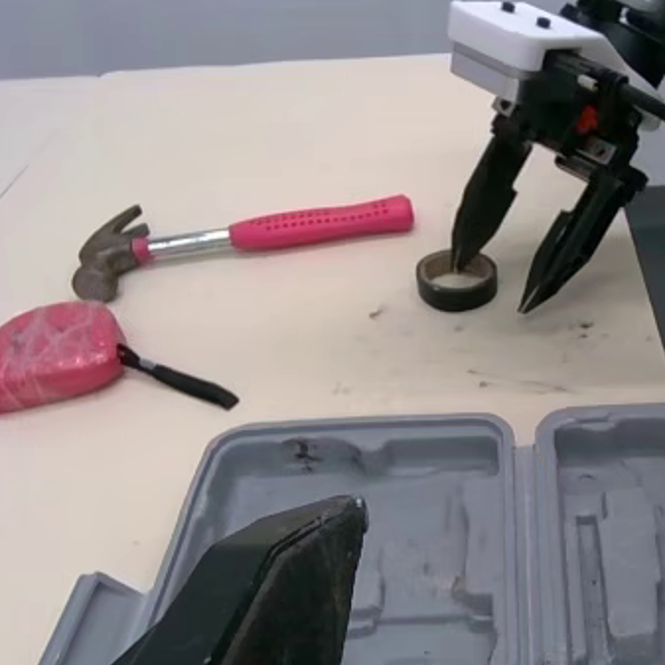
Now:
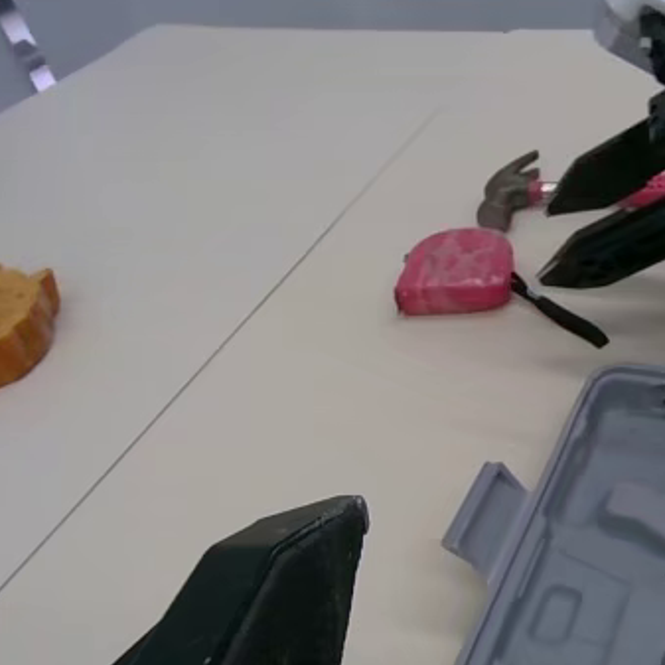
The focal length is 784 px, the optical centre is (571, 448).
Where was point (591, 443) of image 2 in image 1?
[221, 518]
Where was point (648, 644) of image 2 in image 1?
out of view
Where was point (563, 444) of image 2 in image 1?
[183, 530]
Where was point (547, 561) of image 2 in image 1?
out of view
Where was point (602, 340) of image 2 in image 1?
[232, 401]
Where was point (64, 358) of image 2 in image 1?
out of view
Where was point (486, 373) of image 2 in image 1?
[99, 466]
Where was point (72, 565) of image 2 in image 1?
out of view
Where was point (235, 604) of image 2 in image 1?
on the gripper
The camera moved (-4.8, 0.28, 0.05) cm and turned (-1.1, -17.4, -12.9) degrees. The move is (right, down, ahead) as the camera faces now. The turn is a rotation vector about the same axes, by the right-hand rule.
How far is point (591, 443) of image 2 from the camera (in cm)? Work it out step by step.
Match in image 1: (221, 518)
Lens distortion: small
With the camera's turn undone = (221, 518) rotated by (1.1, 17.4, 12.9) degrees = (473, 450)
Shift in x = 473 - 591 = -118 px
Pixels from centre = 473 - 571 = -98 px
Depth = (focal length × move right - pixels from centre × move ahead) / shift = (784 × (-4.8) - (-98) × 0.05) / (-118) = (-3763.2 - (-4.9)) / (-118) = -3758.3 / (-118) = 31.9 cm
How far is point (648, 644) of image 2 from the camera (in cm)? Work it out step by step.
Match in image 1: out of view, so can't triangulate
Estimated depth ≈ 24.7 cm
